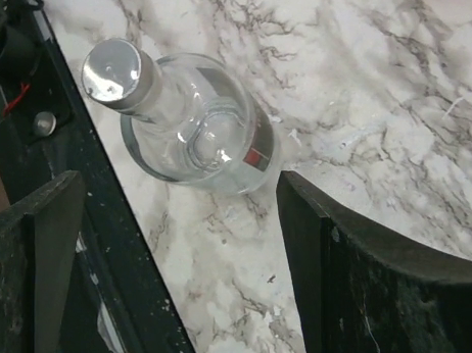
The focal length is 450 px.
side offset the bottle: right by 0.3 inches
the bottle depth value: 10.8 inches
